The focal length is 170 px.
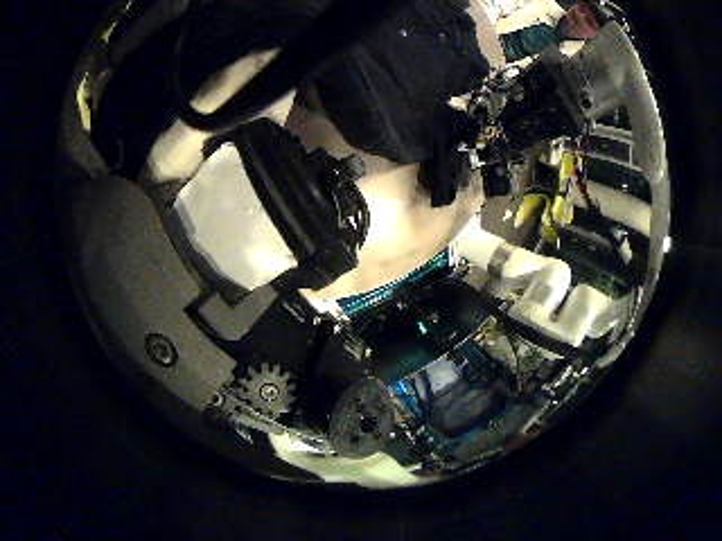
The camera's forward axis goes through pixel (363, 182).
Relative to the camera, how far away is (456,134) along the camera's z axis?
27.6cm

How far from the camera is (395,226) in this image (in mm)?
278

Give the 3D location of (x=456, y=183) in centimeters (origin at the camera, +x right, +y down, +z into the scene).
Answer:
(17.4, 0.2, 29.4)

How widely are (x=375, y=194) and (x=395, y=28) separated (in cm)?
25.9

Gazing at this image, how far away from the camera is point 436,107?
252mm

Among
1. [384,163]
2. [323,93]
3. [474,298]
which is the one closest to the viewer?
[323,93]

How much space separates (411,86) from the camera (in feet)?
0.750

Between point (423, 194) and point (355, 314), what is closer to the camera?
point (423, 194)

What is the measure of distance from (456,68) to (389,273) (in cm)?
40.3

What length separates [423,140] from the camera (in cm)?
25.5

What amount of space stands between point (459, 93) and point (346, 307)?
526 millimetres

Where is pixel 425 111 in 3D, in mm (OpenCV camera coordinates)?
(96, -111, 246)

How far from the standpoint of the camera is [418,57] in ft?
0.723

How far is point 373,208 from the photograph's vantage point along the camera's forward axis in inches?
10.06

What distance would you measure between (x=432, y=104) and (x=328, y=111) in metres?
0.165

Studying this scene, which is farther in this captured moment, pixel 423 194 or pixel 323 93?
pixel 423 194

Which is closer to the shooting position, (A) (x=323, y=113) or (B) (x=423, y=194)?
(A) (x=323, y=113)

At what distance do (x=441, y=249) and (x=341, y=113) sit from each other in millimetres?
325

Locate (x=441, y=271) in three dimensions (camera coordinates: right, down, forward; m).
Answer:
(0.230, 0.265, 0.444)

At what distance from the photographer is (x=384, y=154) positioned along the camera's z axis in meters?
0.238

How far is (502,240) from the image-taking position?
0.341 m

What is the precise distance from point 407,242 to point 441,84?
28.1 cm

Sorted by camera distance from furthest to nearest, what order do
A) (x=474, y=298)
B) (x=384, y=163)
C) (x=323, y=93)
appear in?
(x=474, y=298), (x=384, y=163), (x=323, y=93)
